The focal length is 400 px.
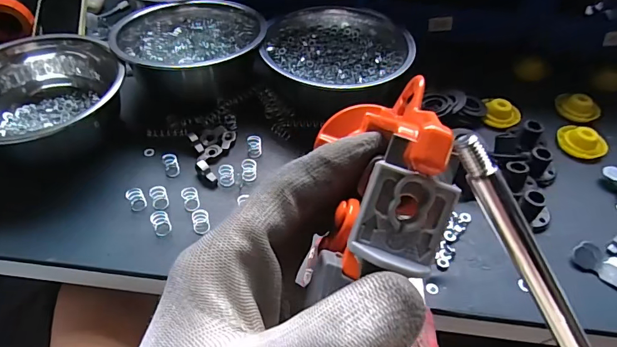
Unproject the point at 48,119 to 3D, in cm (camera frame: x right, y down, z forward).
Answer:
(-31.3, -6.5, 45.8)

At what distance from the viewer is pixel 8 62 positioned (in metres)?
0.412

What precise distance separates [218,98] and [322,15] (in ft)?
0.536

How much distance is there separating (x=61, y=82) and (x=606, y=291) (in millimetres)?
590

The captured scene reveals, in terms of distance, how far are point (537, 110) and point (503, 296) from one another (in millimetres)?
353

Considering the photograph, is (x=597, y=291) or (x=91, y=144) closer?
(x=597, y=291)

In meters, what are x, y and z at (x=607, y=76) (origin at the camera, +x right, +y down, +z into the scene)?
(0.401, -0.132, 0.578)

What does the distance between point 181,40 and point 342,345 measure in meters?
0.510

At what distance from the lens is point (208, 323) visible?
0.124m

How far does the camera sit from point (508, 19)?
56.1 cm

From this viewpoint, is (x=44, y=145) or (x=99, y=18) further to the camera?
(x=99, y=18)

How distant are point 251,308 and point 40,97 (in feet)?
1.617

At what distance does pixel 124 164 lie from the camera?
450mm

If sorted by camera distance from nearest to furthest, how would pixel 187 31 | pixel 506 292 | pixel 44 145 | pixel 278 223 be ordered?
pixel 278 223, pixel 506 292, pixel 44 145, pixel 187 31

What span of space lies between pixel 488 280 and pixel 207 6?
446mm

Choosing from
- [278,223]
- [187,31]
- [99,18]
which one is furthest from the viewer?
[99,18]

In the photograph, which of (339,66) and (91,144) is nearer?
(91,144)

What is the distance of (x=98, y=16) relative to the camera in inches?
24.53

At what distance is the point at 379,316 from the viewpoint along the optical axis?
101 millimetres

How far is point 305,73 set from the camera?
0.524 meters

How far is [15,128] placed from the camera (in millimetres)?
443

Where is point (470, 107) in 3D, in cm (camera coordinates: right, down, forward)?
(20.0, -8.3, 52.0)

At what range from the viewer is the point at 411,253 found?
0.119 metres
